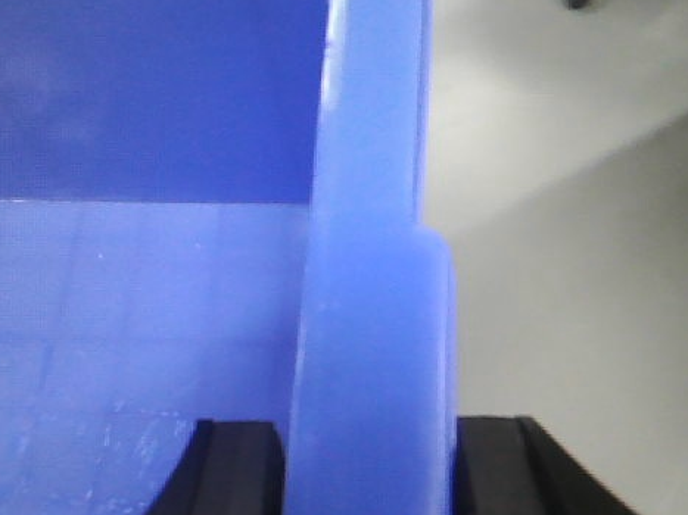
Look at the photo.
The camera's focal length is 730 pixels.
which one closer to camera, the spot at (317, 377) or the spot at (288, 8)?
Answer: spot at (317, 377)
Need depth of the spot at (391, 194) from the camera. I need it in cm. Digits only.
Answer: 11.9
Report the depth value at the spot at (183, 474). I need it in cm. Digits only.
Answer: 10.1
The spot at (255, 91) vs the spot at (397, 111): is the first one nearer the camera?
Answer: no
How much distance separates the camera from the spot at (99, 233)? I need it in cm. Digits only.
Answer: 31.1
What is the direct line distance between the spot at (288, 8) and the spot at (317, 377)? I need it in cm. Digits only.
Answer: 13.7
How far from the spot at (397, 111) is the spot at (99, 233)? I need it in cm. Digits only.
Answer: 21.7
